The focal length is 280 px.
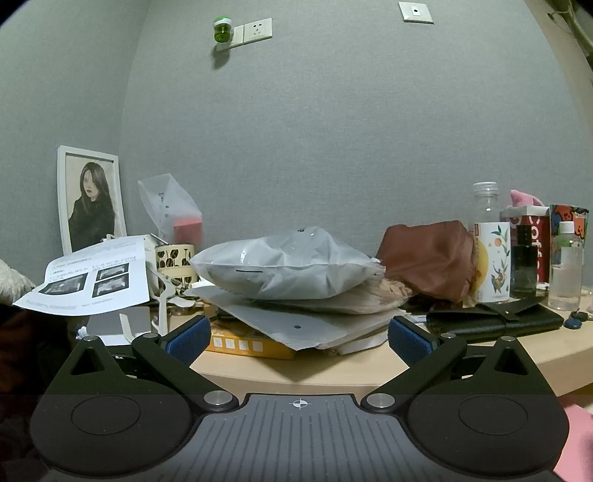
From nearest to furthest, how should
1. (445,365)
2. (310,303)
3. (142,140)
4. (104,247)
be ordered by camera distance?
1. (445,365)
2. (310,303)
3. (104,247)
4. (142,140)

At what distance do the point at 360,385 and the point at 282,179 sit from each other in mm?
502

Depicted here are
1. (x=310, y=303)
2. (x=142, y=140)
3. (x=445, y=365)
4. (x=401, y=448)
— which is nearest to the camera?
(x=401, y=448)

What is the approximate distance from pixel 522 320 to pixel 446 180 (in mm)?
394

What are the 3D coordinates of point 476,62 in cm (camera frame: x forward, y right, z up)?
(46.3, 44.9, 49.4)

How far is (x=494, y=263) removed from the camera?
0.993 ft

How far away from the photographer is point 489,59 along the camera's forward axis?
1.478ft

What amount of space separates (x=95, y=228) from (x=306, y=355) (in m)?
0.68

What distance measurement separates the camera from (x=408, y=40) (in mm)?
498

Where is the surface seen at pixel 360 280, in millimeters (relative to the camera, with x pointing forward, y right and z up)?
(229, 51, -20)

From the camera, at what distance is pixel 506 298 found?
301 mm

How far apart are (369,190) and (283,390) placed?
1.533ft

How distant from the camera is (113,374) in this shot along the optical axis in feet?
0.20

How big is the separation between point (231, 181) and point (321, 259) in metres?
0.49

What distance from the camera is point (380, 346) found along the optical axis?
26.0 centimetres

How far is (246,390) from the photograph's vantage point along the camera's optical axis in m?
0.21

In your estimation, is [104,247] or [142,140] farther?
[142,140]

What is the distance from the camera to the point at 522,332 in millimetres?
210

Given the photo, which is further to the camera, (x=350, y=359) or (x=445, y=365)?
(x=350, y=359)

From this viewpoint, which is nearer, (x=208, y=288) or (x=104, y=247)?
(x=208, y=288)

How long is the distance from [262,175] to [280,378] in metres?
0.50

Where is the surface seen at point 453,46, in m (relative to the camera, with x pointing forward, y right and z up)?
(0.471, 0.392, 0.536)

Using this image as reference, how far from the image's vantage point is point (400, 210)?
0.56 m
